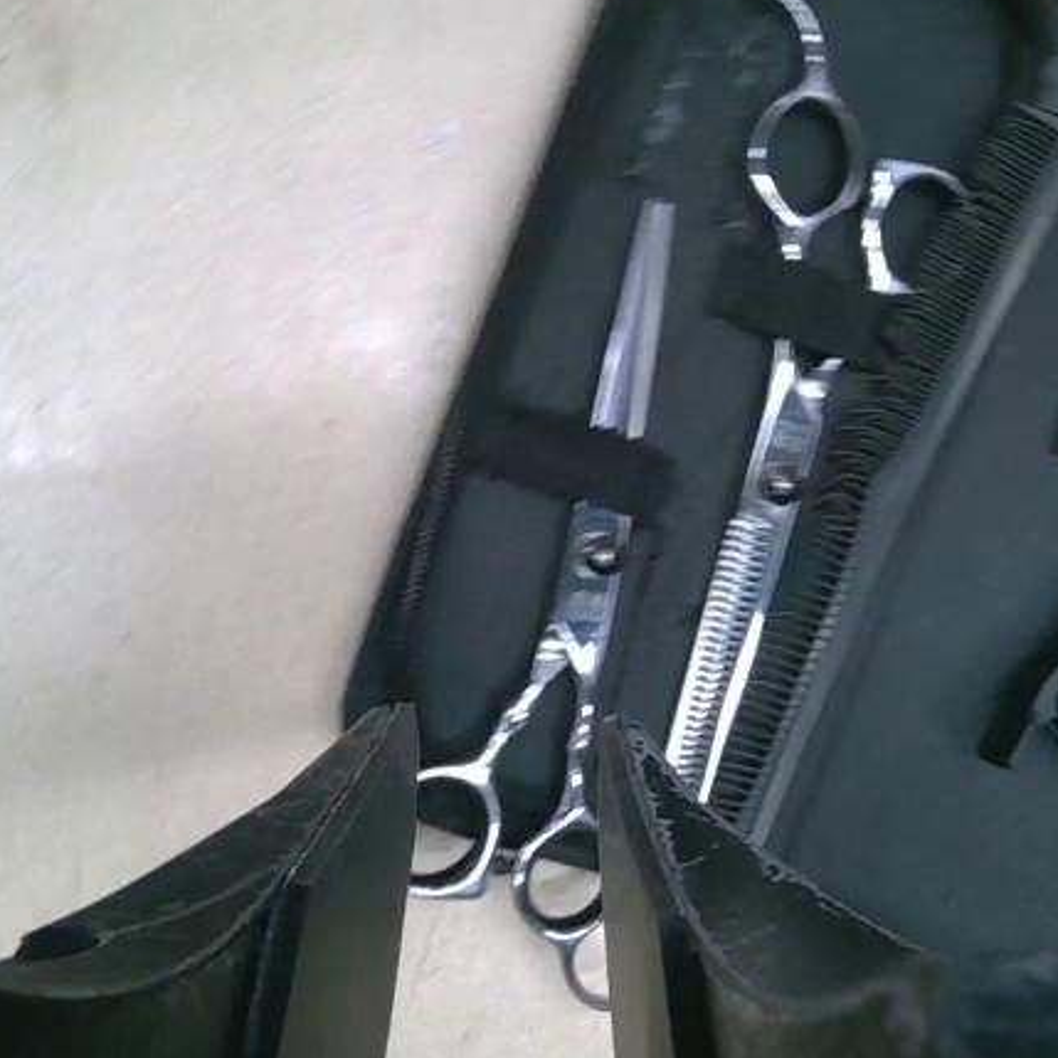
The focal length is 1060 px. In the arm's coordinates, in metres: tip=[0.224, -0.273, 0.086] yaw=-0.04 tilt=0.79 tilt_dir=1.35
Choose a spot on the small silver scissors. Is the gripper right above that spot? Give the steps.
Small silver scissors: pixel (570, 652)
Spot straight below the gripper: (456, 658)
Gap right in the image: about 0.023 m
Gap up in the image: about 0.001 m
Image right, in the arm's axes = (cos(yaw), sin(yaw)) = (cos(-0.04), sin(-0.04)) = (0.999, -0.040)
Image up, in the arm's axes = (-sin(yaw), cos(yaw)) = (0.040, 0.999)
Move = gap right * image right + gap up * image up = 0.023 * (0.999, -0.040) + 0.001 * (0.040, 0.999) = (0.023, 0.000) m
Goal = tip + move = (0.224, -0.273) + (0.023, 0.000) = (0.247, -0.273) m
Length of the move = sqrt(0.023^2 + 0.000^2) = 0.023 m
Lined up (within 0.02 m)? 0.023 >= 0.02, so no
